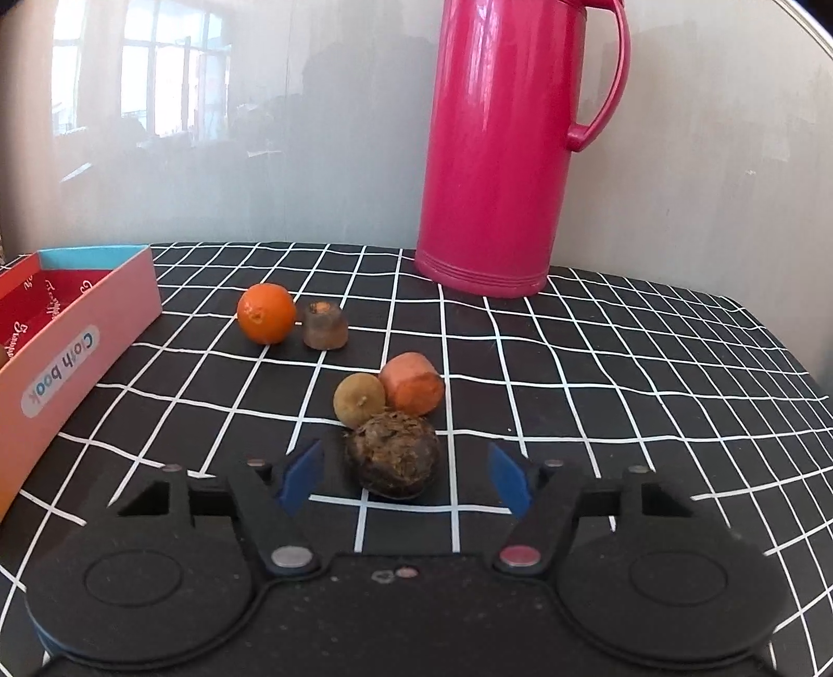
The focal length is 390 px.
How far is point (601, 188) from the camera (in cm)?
38.6
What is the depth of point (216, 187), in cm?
40.5
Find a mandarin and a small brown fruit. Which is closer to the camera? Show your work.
Mandarin: at (264, 306), depth ≈ 22.5 cm
Small brown fruit: at (360, 396), depth ≈ 18.2 cm
Comparison: 18.2 < 22.5
Closer to the camera: small brown fruit
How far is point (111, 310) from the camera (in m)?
0.201
